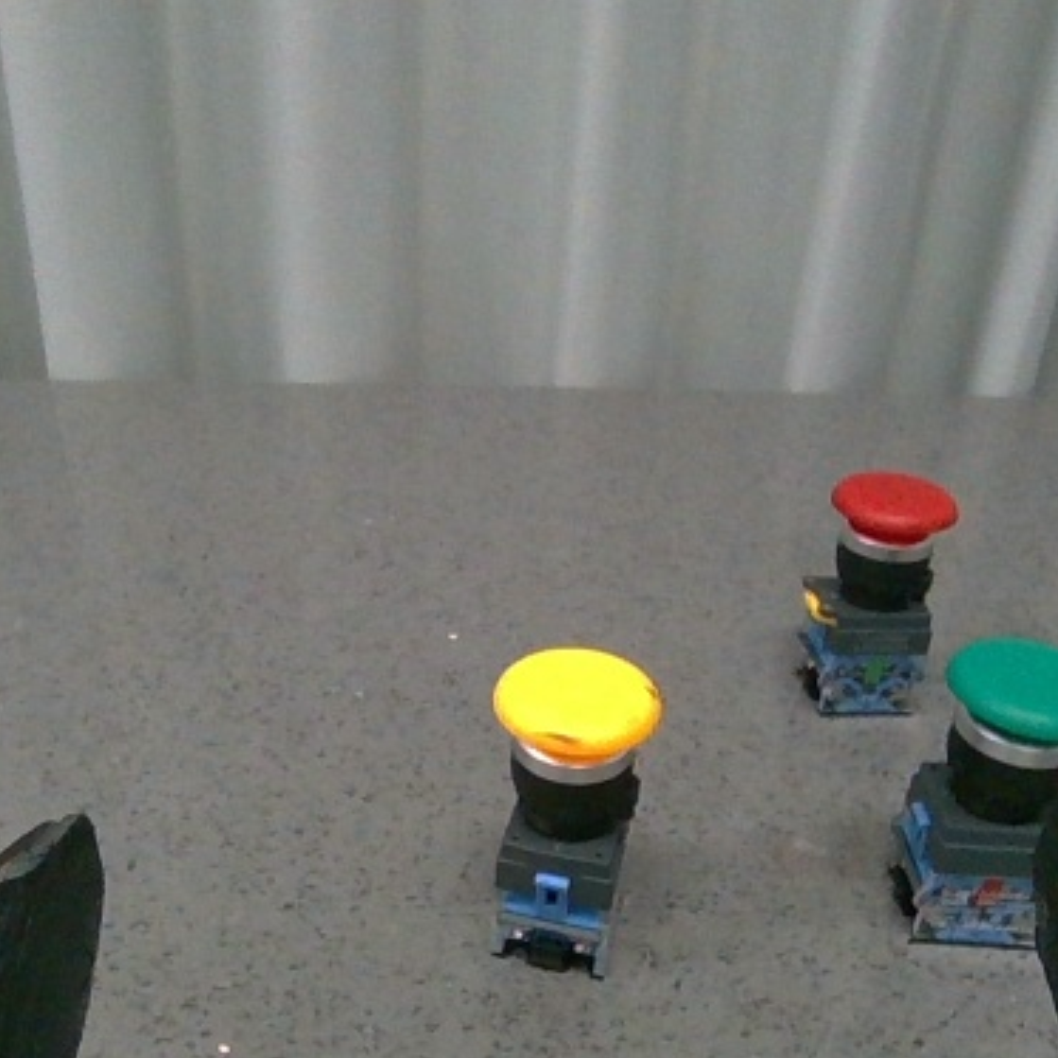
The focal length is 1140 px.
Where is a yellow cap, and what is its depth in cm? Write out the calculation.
Position in the image: (580, 707)
Endpoints: (494, 706), (662, 706)
Size in pixels = 662 - 494 = 168 px
Actual size: about 3.8 cm
Distance from the camera = focal length * actual size / size in pixels = 1140 * 3.8 / 168 = 25.8 cm
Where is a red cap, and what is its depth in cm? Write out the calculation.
Position in the image: (894, 509)
Endpoints: (838, 507), (957, 507)
Size in pixels = 957 - 838 = 119 px
Actual size: about 3.7 cm
Distance from the camera = focal length * actual size / size in pixels = 1140 * 3.7 / 119 = 35.4 cm
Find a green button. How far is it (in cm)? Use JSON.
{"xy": [1028, 687], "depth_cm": 26.8}
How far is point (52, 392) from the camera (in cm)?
66.2
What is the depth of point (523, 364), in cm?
68.4
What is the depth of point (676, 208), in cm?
64.3
